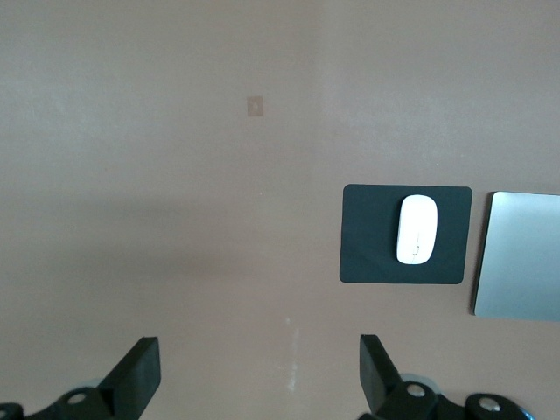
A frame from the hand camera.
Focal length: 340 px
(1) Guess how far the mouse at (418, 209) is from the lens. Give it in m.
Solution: 0.538 m
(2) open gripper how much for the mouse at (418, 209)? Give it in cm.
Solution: 6.1 cm
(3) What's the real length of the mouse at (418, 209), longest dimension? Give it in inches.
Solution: 4.4 in
